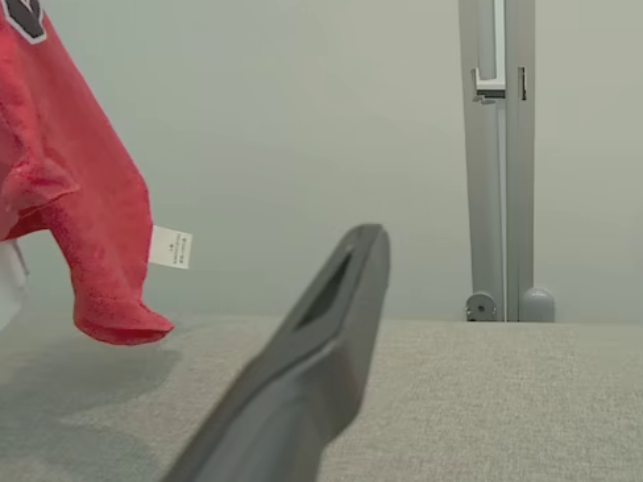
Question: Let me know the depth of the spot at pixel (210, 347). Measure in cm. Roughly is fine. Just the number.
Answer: 49

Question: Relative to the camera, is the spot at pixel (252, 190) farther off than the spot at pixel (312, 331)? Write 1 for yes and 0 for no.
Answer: 1

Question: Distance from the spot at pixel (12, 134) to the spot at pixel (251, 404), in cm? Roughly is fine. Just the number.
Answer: 25

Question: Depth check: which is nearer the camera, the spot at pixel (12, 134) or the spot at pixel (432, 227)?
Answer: spot at pixel (12, 134)

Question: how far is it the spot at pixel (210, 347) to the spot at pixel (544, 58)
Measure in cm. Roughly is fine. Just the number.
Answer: 42

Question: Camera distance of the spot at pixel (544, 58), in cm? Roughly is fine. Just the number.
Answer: 63

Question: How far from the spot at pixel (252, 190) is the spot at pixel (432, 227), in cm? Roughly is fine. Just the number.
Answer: 22

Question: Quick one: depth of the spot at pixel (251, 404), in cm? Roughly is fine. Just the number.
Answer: 8

